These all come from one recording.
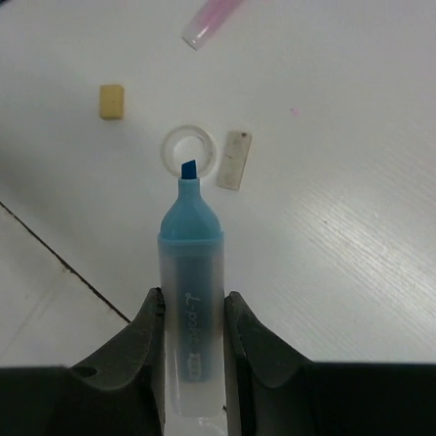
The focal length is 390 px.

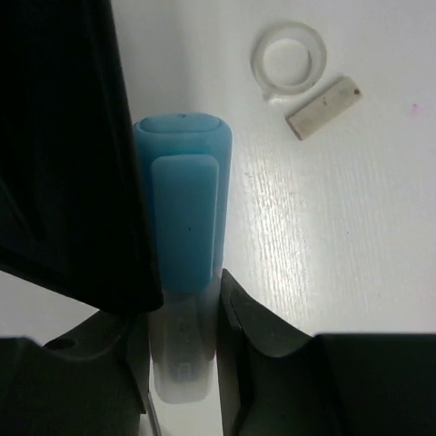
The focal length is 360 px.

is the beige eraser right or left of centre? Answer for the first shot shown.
left

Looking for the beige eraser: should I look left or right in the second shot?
right

